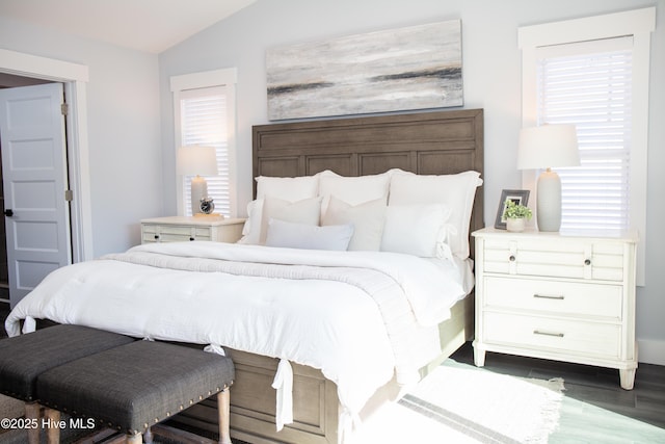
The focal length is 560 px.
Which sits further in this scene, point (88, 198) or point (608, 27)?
point (88, 198)

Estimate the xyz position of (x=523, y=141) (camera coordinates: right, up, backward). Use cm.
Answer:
(121, 51, -355)

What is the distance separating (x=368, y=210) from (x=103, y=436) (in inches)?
78.0

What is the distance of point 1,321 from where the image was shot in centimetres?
486

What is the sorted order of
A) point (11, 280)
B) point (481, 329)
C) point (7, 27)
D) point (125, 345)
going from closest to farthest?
point (125, 345) → point (481, 329) → point (7, 27) → point (11, 280)

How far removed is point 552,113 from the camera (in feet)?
12.6

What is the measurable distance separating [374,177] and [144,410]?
2715 mm

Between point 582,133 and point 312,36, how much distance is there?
7.61 ft

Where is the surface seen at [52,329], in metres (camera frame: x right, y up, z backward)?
(-1.32, -0.50, -2.63)

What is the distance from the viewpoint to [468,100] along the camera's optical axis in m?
4.13

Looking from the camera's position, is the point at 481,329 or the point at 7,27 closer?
the point at 481,329

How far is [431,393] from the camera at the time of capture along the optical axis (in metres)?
3.07

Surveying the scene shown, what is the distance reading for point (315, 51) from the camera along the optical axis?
470 cm

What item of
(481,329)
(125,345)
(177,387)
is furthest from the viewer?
(481,329)

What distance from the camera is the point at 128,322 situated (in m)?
2.65

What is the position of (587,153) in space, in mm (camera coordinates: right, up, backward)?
(1693, 455, -3713)

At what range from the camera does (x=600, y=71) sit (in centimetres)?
366

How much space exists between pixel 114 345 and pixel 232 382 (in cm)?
59

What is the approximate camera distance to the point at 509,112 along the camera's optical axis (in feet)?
13.1

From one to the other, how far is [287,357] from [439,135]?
97.2 inches

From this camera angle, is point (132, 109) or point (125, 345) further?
point (132, 109)

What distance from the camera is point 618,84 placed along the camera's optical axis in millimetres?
3611

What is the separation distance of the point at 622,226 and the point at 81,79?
4.41m
